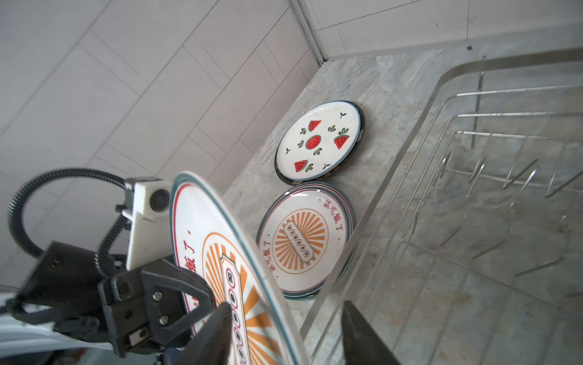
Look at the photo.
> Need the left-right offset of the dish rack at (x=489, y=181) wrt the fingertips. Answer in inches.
That's 10.7 in to the right.
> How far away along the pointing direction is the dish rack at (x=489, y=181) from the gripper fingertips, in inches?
Roughly 7.1 in.
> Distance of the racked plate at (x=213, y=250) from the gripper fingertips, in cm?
Roughly 6.1 cm.
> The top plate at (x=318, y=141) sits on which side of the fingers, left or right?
Right.
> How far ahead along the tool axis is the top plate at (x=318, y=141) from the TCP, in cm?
40.8 cm more.
